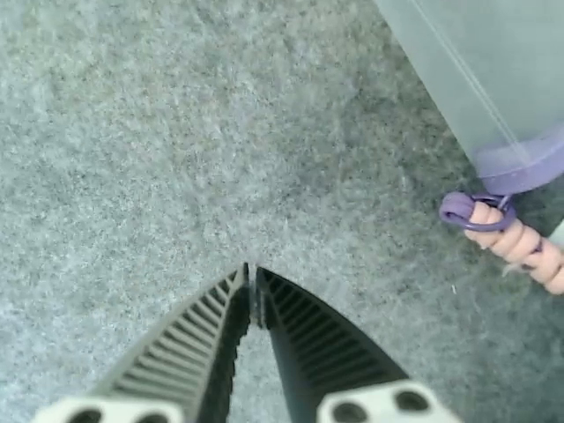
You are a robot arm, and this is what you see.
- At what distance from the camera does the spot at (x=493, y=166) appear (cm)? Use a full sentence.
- The spot at (x=493, y=166) appears at a camera distance of 15.2 centimetres.
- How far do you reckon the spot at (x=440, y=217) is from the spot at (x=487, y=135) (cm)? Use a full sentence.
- As the crow flies, the spot at (x=440, y=217) to the spot at (x=487, y=135) is 3.7 centimetres.
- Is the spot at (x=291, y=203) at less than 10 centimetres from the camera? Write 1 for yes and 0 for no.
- 0
